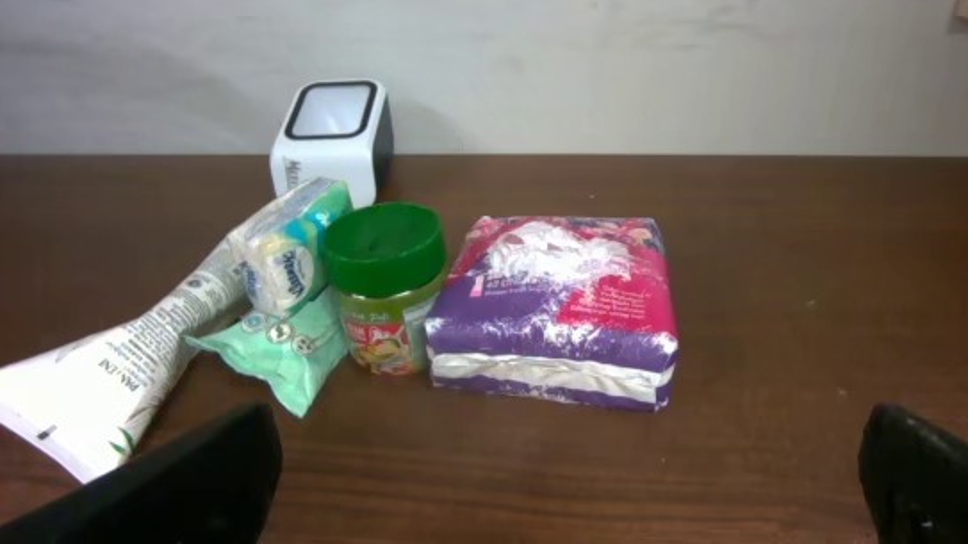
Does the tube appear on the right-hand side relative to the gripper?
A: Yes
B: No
B: No
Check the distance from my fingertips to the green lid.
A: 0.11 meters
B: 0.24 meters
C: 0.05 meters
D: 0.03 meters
B: 0.24 meters
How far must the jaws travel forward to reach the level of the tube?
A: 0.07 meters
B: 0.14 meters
B: 0.14 meters
